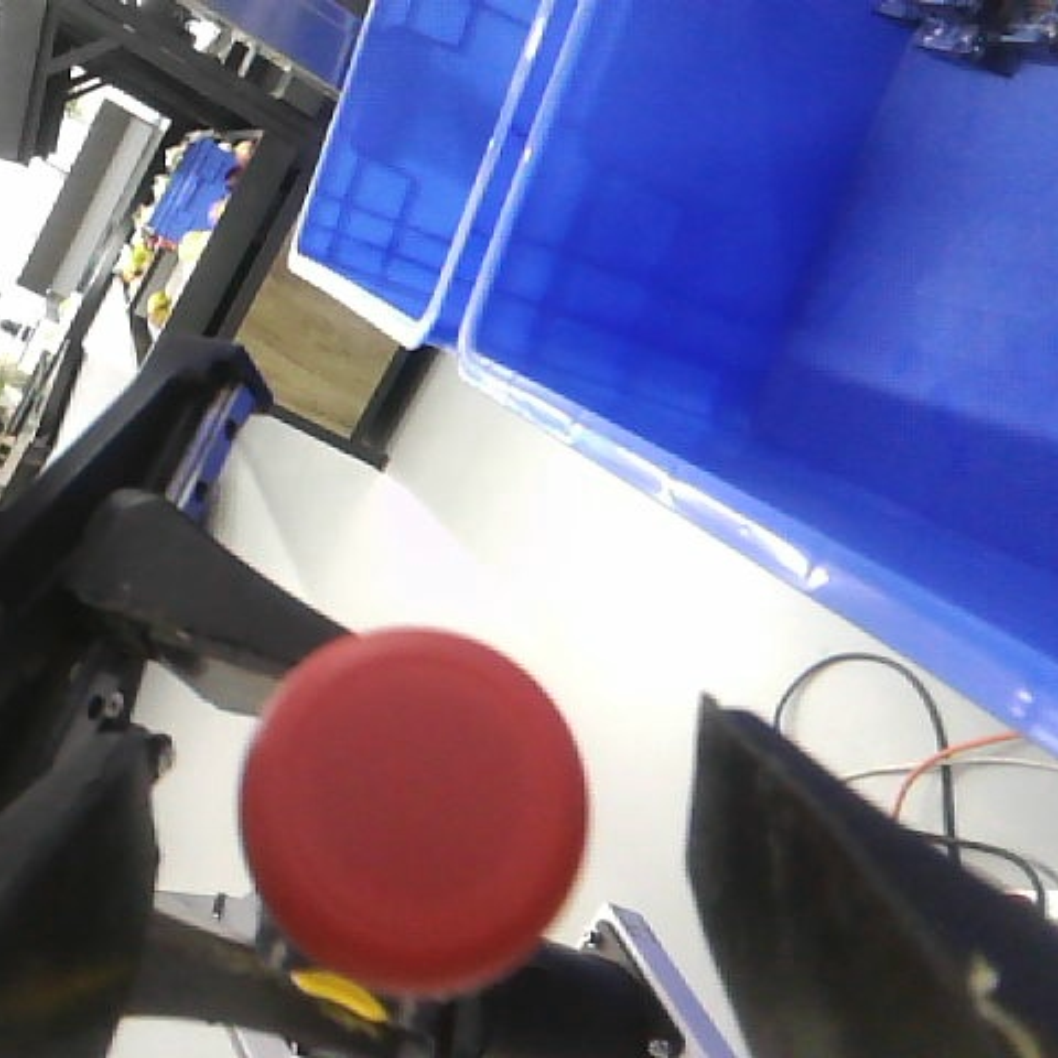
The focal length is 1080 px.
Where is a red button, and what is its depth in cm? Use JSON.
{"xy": [413, 805], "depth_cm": 11.4}
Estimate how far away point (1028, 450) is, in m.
0.407
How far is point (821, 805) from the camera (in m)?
0.090
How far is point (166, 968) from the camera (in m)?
0.158
